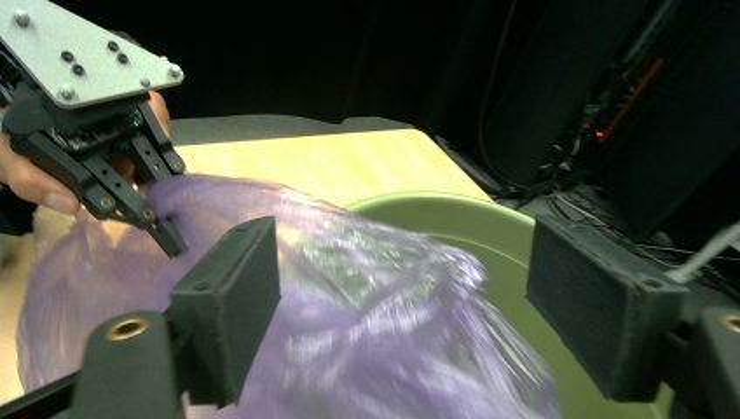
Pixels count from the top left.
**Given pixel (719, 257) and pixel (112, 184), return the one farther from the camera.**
pixel (719, 257)

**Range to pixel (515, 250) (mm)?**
255

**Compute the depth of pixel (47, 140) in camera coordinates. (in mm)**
206

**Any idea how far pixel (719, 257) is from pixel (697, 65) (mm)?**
823

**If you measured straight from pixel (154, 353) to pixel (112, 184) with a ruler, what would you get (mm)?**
208

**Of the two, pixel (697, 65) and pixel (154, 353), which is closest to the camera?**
pixel (154, 353)

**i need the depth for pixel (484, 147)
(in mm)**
1681

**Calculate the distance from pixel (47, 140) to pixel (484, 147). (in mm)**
1643

